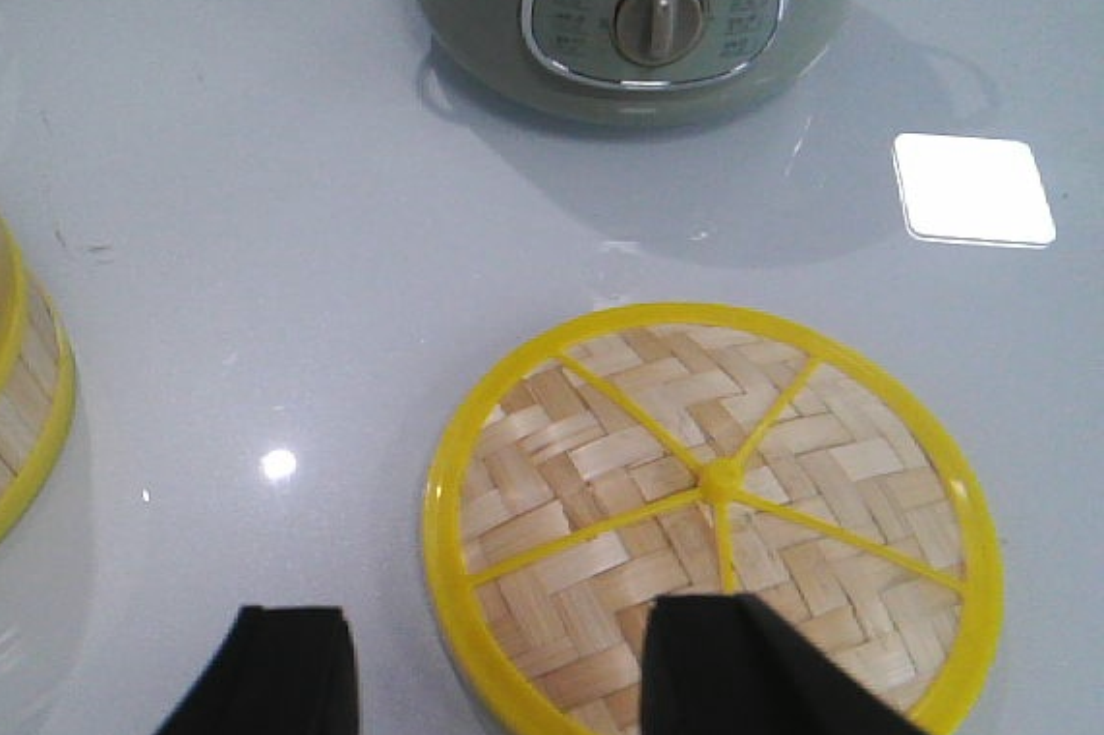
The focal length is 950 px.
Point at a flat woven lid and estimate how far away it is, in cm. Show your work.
Position in the image: (712, 532)
Edges: (435, 607), (975, 477)
Apparent size = √((975 - 435)² + (607 - 477)²) = 555 px
Real size ≈ 22.1 cm
Depth = focal length × real size / apparent size = 950 × 22.1 / 555 = 37.8 cm
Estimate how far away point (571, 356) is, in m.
0.41
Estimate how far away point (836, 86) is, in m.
0.54
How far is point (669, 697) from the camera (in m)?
0.10
